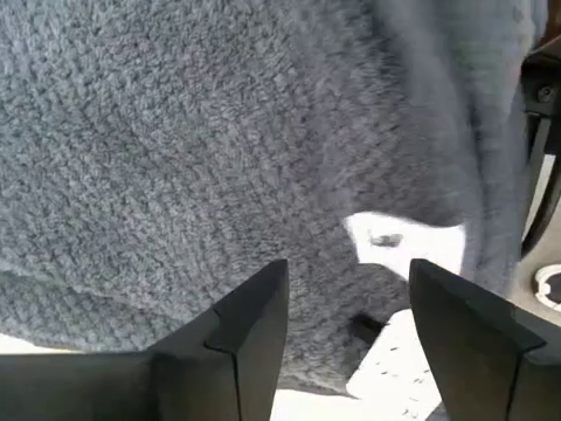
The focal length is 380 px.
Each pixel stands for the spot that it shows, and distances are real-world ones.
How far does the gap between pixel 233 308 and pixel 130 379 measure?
4.0cm

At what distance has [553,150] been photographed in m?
0.152

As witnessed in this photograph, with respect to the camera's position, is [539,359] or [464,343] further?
[464,343]

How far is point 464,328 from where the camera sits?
0.072 metres

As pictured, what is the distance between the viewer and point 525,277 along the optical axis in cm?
89.6

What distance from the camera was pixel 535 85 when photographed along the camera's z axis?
0.158 metres

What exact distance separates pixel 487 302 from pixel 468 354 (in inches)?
0.45

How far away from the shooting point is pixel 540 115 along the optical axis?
15.5cm

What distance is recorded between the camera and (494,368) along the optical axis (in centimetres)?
6.2

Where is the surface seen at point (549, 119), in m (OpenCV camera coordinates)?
(0.119, -0.040, 0.155)

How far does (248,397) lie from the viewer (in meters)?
0.067

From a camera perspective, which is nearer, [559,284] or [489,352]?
[489,352]

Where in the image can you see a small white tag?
(408, 248)

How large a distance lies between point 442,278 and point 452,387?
0.078 feet

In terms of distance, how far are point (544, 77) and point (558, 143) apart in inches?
1.21

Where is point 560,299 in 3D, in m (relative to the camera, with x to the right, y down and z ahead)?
(0.664, 0.212, 0.827)

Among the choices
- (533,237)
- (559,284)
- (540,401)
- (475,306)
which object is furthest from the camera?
(559,284)

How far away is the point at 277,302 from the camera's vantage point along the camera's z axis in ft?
0.281
